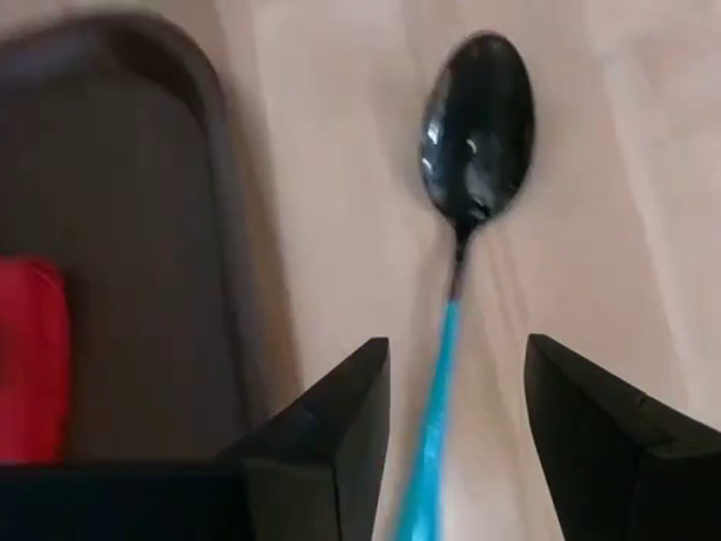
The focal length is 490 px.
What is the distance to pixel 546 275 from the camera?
169 millimetres

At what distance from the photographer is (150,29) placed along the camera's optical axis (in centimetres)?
21.6

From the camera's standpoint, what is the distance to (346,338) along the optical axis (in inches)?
7.26

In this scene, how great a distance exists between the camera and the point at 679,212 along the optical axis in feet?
0.522

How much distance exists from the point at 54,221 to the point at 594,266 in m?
0.223

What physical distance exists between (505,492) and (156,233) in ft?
0.555

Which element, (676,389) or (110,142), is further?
(110,142)

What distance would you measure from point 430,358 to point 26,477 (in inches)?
5.85

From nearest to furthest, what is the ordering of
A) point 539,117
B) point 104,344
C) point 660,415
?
point 660,415, point 539,117, point 104,344

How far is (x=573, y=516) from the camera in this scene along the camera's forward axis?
0.075 m

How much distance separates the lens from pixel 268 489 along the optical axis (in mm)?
39

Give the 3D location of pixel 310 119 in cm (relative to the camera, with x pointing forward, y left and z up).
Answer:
(20.1, 2.0, 6.2)

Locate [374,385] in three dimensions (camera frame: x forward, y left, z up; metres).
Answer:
(0.080, -0.003, -0.019)

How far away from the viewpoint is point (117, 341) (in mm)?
207

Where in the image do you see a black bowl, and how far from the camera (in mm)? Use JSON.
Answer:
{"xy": [478, 128], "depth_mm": 163}

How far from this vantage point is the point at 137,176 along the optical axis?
21.6 cm

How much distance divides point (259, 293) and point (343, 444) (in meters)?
0.140

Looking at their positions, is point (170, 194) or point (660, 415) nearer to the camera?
point (660, 415)
